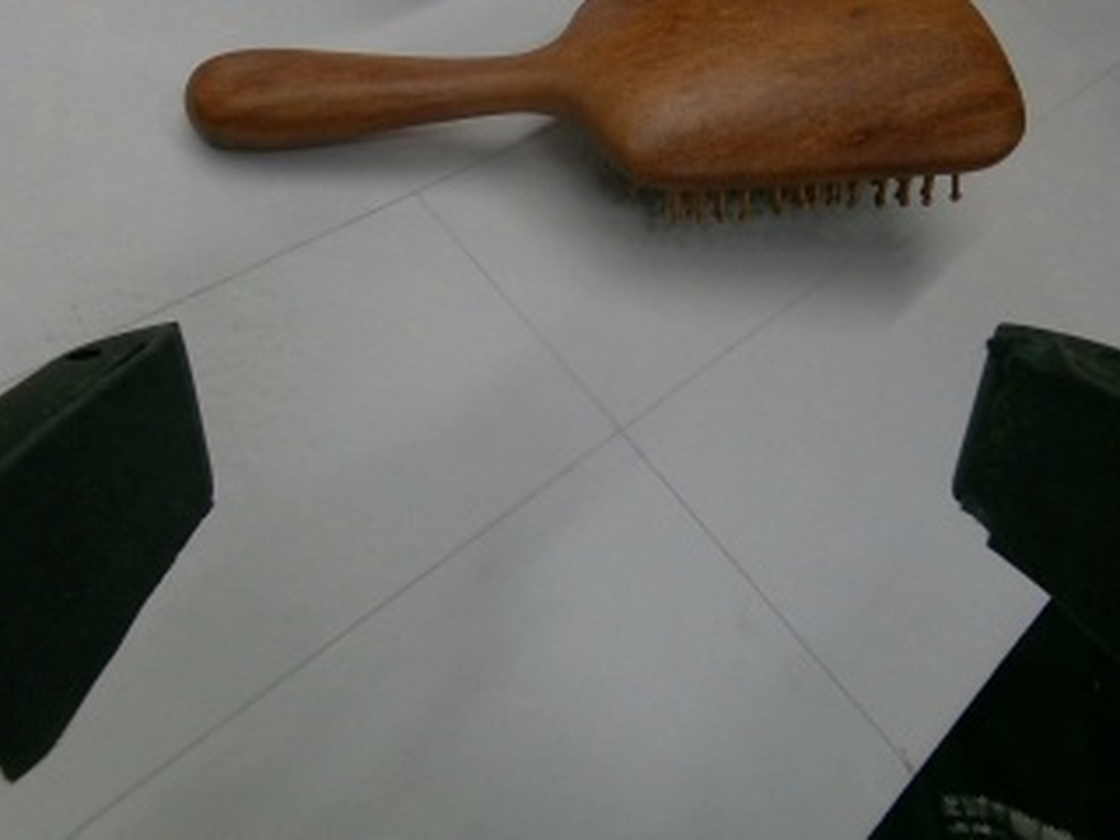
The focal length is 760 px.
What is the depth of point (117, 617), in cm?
7.4
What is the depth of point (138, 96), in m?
0.217
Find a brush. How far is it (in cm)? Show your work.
Location: (782, 103)
Opposite edges: (190, 110), (1023, 110)
Size in pixels = 1023 - 190 = 833 px
Actual size ≈ 23.3 cm
Distance = focal length · actual size / size in pixels = 760 · 23.3 / 833 = 21.3 cm
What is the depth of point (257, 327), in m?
0.194
